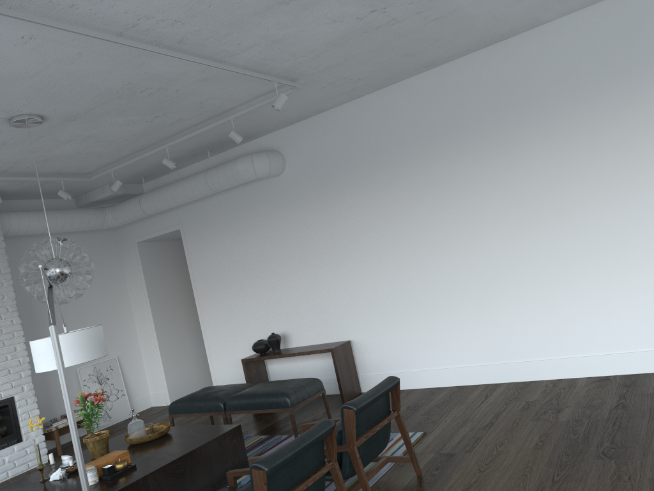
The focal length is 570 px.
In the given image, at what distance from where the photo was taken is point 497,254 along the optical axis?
5551 millimetres

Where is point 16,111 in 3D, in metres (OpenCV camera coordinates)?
(-2.44, -1.05, 4.44)

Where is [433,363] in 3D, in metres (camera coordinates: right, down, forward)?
(1.13, 1.25, 6.02)

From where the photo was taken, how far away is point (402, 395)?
236 inches

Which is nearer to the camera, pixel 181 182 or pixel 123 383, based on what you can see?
pixel 181 182

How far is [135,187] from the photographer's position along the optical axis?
8.06 m

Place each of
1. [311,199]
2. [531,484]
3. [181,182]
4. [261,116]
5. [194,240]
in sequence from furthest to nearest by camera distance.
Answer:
1. [194,240]
2. [181,182]
3. [311,199]
4. [261,116]
5. [531,484]

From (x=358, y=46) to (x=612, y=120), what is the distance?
7.54 ft

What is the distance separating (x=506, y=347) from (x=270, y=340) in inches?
108

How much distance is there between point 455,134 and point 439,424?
279 centimetres

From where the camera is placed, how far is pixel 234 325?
24.5 feet

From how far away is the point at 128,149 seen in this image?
6.20 m

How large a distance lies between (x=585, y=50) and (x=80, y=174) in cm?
562

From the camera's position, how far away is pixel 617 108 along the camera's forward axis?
16.0 ft

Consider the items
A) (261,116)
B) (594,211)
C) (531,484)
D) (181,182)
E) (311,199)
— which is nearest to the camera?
(531,484)

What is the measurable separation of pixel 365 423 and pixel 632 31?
12.9ft

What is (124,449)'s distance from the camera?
4.67 m

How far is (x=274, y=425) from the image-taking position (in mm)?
5923

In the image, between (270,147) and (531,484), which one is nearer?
(531,484)

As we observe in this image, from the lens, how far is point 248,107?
18.5 ft

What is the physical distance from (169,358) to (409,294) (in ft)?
13.7

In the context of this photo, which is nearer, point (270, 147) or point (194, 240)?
point (270, 147)

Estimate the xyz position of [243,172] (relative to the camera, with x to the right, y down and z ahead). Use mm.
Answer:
(-976, -849, 6633)
